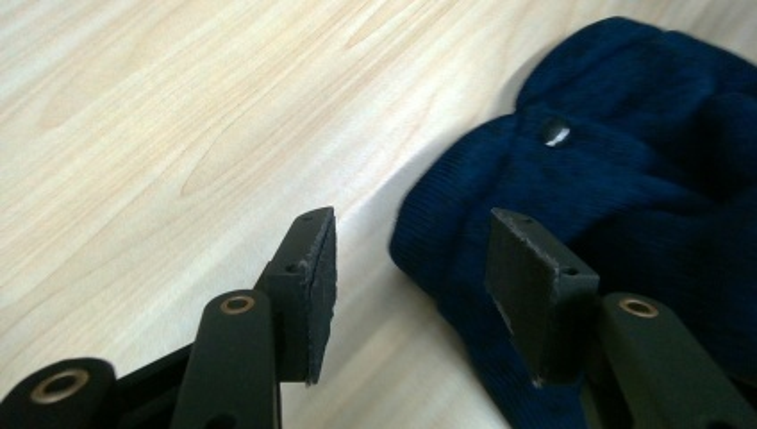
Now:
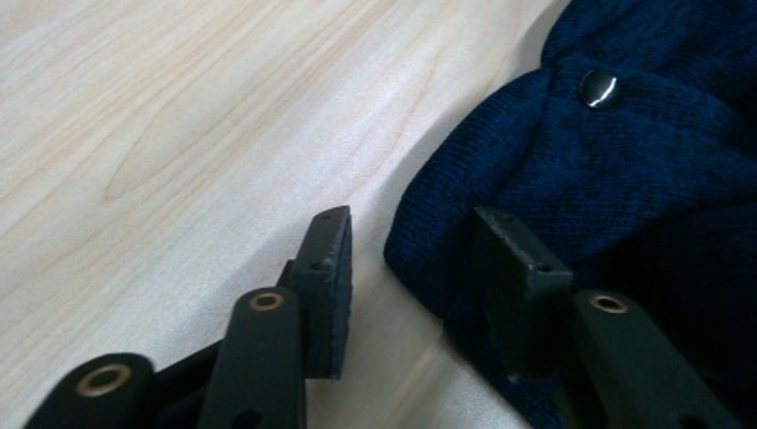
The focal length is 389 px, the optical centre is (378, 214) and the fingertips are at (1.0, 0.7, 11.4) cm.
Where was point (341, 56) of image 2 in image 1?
[358, 93]
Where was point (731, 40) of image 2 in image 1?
[659, 99]
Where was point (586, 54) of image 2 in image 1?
[547, 104]
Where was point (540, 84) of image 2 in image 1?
[509, 126]
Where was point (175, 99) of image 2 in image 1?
[233, 123]
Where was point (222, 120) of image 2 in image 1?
[266, 140]
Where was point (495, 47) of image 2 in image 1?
[481, 88]
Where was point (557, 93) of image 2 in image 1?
[523, 134]
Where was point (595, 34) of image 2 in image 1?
[556, 89]
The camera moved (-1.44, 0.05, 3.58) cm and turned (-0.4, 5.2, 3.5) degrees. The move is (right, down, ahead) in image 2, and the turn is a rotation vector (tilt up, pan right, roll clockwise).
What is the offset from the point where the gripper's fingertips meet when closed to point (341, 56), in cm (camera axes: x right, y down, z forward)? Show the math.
Same point in image 1: (358, 93)
Lens distortion: small
With the camera's turn undone = (358, 93) rotated by (0.4, -5.2, -3.5) degrees = (315, 91)
Parallax in y = 91 - 56 = 35 px
Pixels from centre = 91 - 214 = -123 px
Depth = (focal length * move down - pixels from centre * move ahead) / parallax = (389 * 0.05 - (-123) * 3.58) / 35 = (19.45 - (-440.34)) / 35 = 459.79 / 35 = 13.1 cm
Right of the camera = (x - centre x) * depth / focal length = (341 - 378) * 13.1 / 389 = -1.2 cm
Down from the camera = (y - centre y) * depth / focal length = (56 - 214) * 13.1 / 389 = -5.3 cm
Offset = (right, down, depth) - fingertips = (-1.2, -5.3, 13.1) - (1.0, 0.7, 11.4) = (-2.2, -6.0, 1.7) cm
If I closed now, would that point be between the fingertips? no
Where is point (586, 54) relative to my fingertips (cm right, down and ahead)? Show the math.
Same point in image 1: (547, 104)
Lens distortion: small
With the camera's turn undone = (547, 104) rotated by (0.4, -5.2, -3.5) degrees = (500, 96)
Parallax in x = 500 - 586 = -86 px
Pixels from centre = 500 - 378 = 122 px
Depth = (focal length * move right - pixels from centre * move ahead) / parallax = (389 * (-1.44) - 122 * 3.58) / (-86) = (-560.16 - 436.76) / (-86) = -996.92 / (-86) = 11.6 cm
Right of the camera = (x - centre x) * depth / focal length = (586 - 378) * 11.6 / 389 = 6.2 cm
Down from the camera = (y - centre y) * depth / focal length = (54 - 214) * 11.6 / 389 = -4.8 cm
Offset = (right, down, depth) - fingertips = (6.2, -4.8, 11.6) - (1.0, 0.7, 11.4) = (5.2, -5.5, 0.2) cm
If I closed now, would that point be between the fingertips? no
